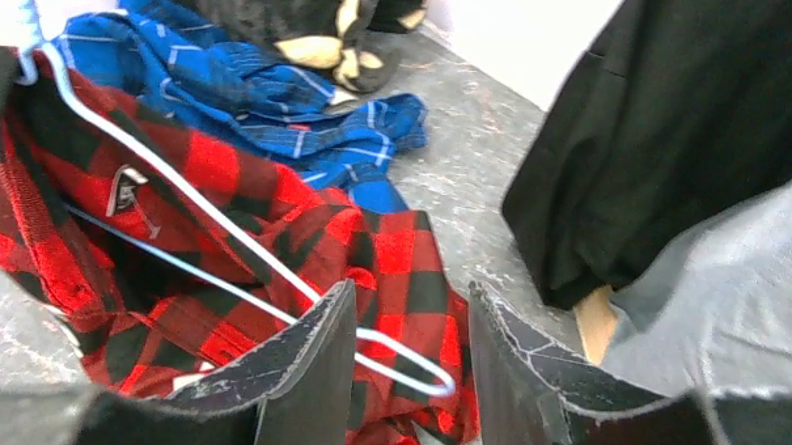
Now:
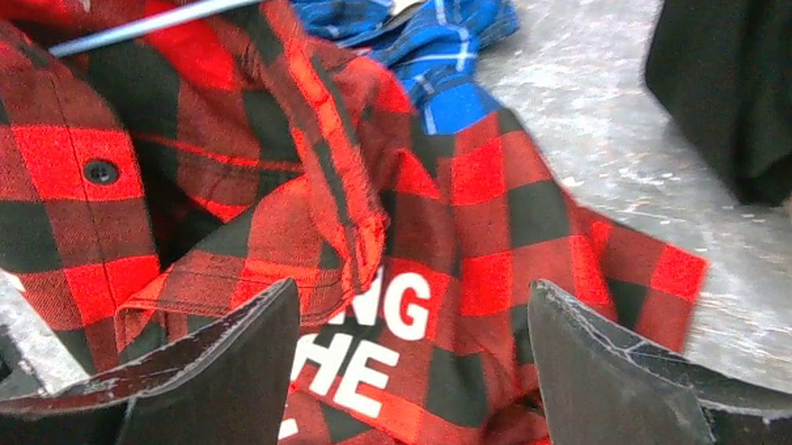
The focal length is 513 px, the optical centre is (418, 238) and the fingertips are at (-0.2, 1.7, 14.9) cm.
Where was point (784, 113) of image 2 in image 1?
[573, 254]
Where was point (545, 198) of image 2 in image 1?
[434, 282]
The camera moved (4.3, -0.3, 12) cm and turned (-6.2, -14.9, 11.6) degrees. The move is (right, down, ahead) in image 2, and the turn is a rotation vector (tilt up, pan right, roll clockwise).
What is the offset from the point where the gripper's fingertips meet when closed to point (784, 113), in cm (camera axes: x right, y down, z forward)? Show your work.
In image 1: (573, 254)
Lens distortion: too large to triangulate
Depth ≈ 25.7 cm
Right of the camera ≈ 18.6 cm
Down from the camera ≈ -6.4 cm
Offset = (right, down, depth) - fingertips = (18.6, -6.4, 25.7) - (-0.2, 1.7, 14.9) = (18.8, -8.1, 10.8) cm
If I closed now, would that point be between the fingertips? no
